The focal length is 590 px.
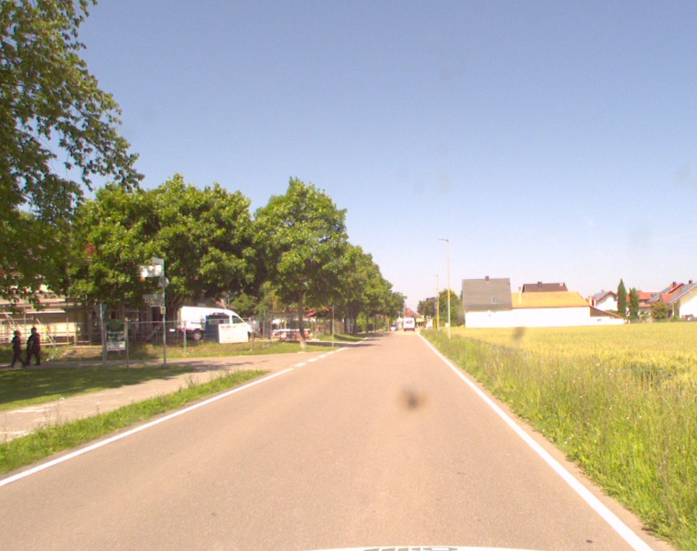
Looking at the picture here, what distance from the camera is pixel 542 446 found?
22.7ft

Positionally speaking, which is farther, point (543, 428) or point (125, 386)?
point (125, 386)

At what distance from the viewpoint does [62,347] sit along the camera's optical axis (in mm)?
35026

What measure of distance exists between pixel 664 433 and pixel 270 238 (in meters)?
32.9

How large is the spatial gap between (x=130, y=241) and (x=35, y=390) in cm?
1560

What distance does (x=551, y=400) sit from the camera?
25.9 ft

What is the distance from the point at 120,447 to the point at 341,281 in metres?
30.7

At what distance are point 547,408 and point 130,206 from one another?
2862 centimetres

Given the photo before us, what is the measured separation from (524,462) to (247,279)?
29117mm

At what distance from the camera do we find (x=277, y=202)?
39240 mm

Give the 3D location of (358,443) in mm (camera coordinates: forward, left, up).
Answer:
(7400, -143, -2105)

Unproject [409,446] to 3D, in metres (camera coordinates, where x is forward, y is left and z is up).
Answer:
(7.15, -0.76, -2.08)

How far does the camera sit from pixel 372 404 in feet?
36.4

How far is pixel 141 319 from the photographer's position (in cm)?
4351

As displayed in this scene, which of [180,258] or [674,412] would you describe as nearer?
[674,412]

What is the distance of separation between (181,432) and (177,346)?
2707 cm

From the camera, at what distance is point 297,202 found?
3801 cm

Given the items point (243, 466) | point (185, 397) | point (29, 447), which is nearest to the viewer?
point (243, 466)

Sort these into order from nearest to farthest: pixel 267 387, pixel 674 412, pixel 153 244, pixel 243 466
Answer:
pixel 674 412
pixel 243 466
pixel 267 387
pixel 153 244

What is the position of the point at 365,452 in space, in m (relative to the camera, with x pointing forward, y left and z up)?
(7.01, -0.22, -2.10)

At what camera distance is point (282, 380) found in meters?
16.3

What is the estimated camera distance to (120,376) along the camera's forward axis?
20336 mm

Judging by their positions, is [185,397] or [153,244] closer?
[185,397]
